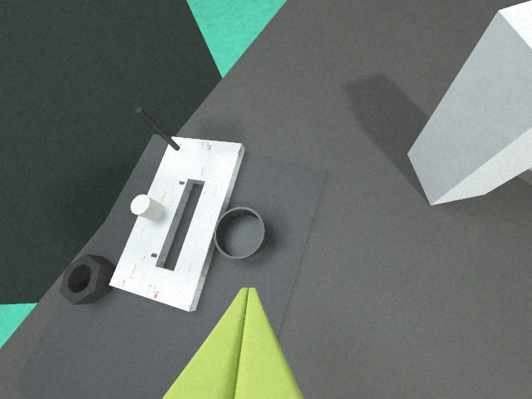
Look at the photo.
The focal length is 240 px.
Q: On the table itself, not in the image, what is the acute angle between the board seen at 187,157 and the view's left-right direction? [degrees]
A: 76°.
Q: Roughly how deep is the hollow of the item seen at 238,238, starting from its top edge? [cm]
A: 2 cm.
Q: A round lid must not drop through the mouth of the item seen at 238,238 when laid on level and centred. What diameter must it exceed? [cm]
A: 4 cm.
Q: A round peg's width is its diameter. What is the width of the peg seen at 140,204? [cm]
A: 2 cm.
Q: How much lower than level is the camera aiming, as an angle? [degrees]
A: 66°.
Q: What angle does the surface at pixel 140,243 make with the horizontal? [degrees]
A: 0°.
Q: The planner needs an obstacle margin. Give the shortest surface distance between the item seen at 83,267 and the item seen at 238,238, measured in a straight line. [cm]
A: 11 cm.
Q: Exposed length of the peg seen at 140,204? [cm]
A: 2 cm.
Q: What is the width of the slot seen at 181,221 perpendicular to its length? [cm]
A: 2 cm.
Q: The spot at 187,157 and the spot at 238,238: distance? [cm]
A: 10 cm.
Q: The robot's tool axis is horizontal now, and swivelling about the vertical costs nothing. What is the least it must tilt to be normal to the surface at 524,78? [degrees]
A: 0°.
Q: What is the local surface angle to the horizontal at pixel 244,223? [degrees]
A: 0°.
